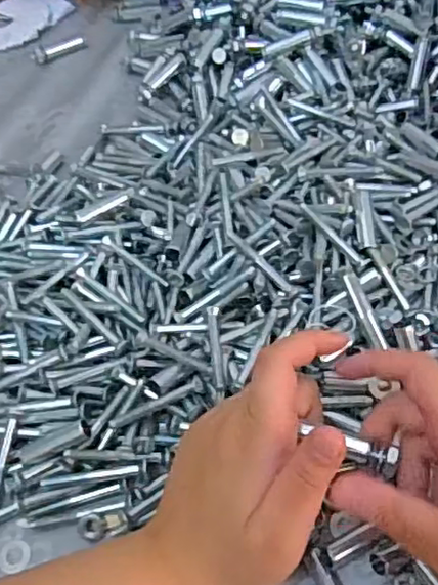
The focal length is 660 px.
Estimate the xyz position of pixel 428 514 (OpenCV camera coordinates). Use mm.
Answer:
(81, 86, 248)

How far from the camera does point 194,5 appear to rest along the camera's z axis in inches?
23.37

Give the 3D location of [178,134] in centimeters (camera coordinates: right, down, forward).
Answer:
(-3.1, -12.4, 52.3)

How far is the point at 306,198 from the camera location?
42.4cm

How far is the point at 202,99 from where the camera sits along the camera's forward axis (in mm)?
542

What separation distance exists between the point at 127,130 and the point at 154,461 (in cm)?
29.4

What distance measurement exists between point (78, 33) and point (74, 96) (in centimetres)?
10.3

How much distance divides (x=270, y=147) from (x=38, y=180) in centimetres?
18.1

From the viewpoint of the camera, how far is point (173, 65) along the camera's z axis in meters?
0.569

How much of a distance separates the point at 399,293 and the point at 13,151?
1.126ft

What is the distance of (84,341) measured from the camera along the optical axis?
389 mm

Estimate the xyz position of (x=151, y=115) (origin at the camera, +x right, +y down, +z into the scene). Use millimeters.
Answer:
(-55, -146, 552)

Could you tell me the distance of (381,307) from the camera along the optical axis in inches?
14.98

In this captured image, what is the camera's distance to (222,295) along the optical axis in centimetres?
39.0

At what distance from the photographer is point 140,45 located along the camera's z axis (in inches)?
24.06

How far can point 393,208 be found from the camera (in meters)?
0.397

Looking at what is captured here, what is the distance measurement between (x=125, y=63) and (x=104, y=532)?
42.6 cm
